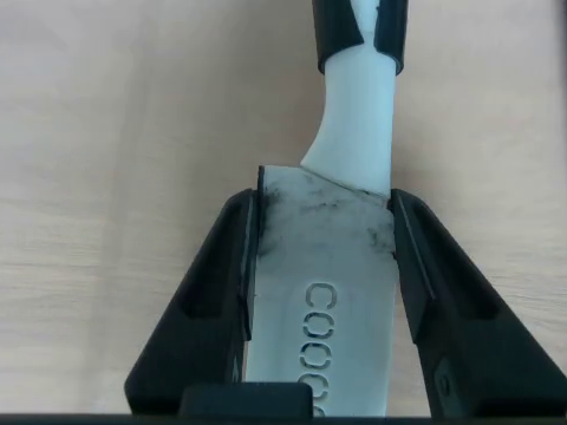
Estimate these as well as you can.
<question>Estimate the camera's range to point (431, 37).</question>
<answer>7.0 inches</answer>
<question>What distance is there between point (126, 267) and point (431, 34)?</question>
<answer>6.8 inches</answer>
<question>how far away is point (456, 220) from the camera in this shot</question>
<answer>6.2 inches</answer>
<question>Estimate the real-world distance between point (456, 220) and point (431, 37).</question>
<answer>3.5 inches</answer>
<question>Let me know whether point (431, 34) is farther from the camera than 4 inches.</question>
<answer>yes</answer>
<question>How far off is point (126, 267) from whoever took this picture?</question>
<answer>6.4 inches</answer>
